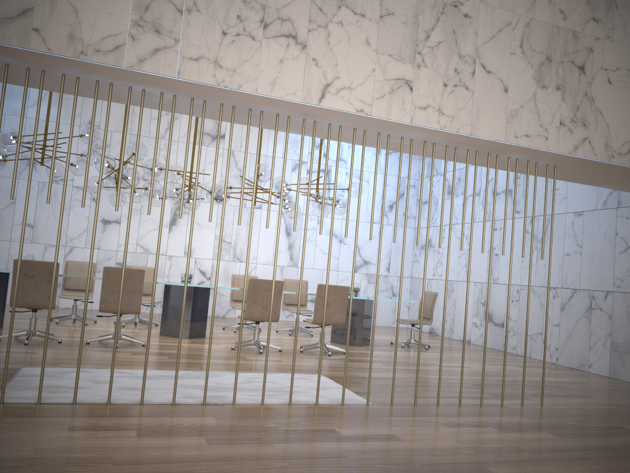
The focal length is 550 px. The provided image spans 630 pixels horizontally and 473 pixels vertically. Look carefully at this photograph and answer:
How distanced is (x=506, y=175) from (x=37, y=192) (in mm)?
9345

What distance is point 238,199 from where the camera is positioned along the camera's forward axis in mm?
12343

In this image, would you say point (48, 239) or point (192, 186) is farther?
point (48, 239)

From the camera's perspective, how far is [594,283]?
8.41 m

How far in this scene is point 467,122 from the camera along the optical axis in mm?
4965

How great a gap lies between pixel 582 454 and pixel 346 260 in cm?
938

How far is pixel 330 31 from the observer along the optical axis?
14.9ft

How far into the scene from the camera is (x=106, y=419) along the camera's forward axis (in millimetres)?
3751

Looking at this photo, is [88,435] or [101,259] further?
[101,259]

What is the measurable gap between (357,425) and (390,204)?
9.83m

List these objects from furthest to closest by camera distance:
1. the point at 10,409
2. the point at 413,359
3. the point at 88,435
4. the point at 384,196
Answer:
the point at 413,359 → the point at 384,196 → the point at 10,409 → the point at 88,435

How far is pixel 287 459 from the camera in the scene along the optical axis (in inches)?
129

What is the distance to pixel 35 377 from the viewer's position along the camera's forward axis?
474 cm

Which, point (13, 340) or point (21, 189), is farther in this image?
point (21, 189)

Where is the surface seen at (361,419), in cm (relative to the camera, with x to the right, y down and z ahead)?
(37, 146, 435)

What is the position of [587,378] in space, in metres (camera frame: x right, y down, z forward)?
(3.84, 2.00, 7.68)

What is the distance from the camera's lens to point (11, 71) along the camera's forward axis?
170 inches

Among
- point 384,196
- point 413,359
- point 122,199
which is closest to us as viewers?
point 384,196

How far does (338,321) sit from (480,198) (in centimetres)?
510

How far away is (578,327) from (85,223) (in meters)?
9.44

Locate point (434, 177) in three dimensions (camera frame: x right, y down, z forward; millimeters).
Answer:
(2884, -1423, 13216)

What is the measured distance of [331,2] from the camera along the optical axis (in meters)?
4.57

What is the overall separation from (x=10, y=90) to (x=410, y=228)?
30.7 ft
